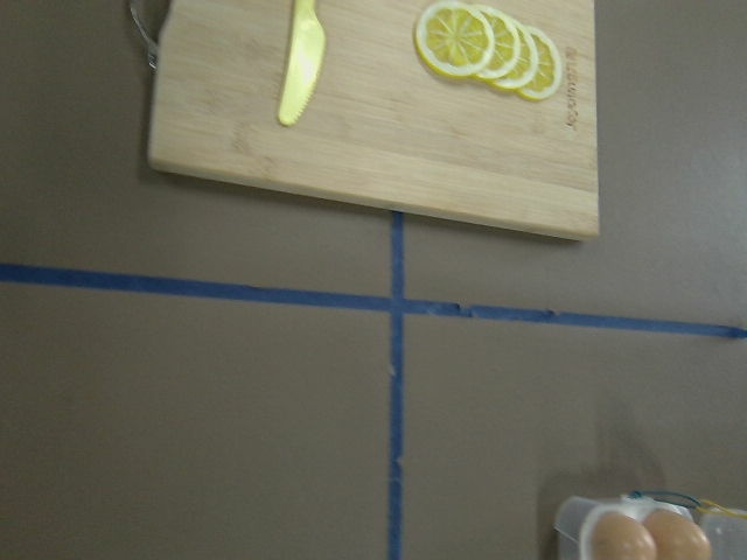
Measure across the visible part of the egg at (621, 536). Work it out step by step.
Physical size ≈ 4.1 cm
Edges: (591, 536), (650, 536)
Size in pixels = 650 - 591 = 59 px
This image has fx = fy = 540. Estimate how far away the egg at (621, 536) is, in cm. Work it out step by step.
Distance = focal length × physical size / size in pixels = 540 × 4.1 / 59 = 37.5 cm
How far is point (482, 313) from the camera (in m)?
0.409
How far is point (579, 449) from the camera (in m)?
0.425
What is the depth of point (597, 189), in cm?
44.1
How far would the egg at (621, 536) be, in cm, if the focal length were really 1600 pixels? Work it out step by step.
Distance = focal length × physical size / size in pixels = 1600 × 4.1 / 59 = 111.2 cm
